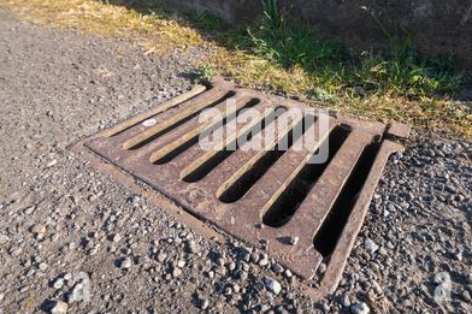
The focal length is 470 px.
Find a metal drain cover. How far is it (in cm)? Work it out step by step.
Location: (260, 169)
Edges: (89, 137), (369, 200)
Apparent span = sqrt((369 - 89)^2 + (200 - 137)^2) = 287 px
Physical span: about 43.0 cm
Distance from the camera = focal length * physical span / apparent span = 470 * 43.0 / 287 = 70.4 cm
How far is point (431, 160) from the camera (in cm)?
67.4
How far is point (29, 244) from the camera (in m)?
0.569
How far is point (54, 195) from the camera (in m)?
0.638
